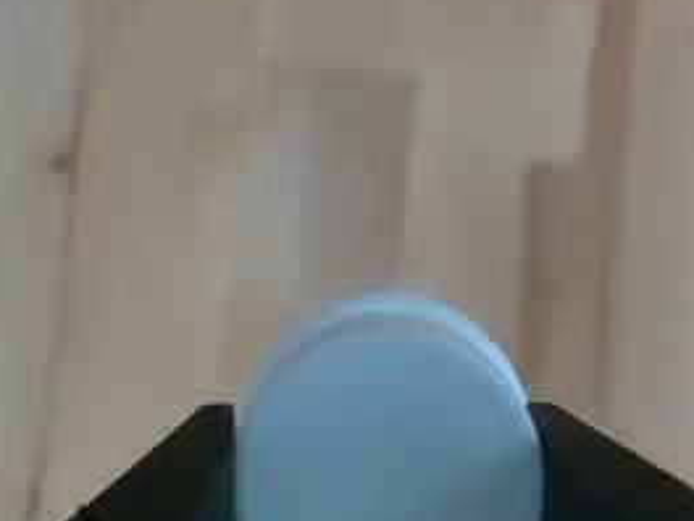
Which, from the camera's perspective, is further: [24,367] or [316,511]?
[24,367]

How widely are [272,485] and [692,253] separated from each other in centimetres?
16.6

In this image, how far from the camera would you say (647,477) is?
0.276 feet

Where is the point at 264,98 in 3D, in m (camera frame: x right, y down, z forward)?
(-0.022, -0.042, 0.225)

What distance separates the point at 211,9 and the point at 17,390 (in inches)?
4.50

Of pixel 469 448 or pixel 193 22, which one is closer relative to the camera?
pixel 469 448

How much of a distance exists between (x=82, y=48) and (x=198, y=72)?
0.03m

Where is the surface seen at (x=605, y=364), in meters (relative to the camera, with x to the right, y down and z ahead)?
(0.067, 0.027, 0.222)

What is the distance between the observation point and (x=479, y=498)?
90mm

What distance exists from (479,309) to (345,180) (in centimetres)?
4.8

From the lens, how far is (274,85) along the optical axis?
8.87 inches

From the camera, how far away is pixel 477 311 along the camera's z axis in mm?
223

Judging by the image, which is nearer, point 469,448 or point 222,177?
point 469,448

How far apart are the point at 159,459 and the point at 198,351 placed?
14.2 centimetres

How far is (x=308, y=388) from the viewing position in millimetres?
90

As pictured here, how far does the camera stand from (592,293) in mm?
223

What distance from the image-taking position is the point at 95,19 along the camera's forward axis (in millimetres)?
227

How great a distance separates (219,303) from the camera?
0.739 ft

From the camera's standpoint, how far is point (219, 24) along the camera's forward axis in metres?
0.23

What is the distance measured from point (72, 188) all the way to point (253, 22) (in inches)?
2.55

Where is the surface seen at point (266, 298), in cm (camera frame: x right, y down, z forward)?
(-2.1, 1.0, 22.5)
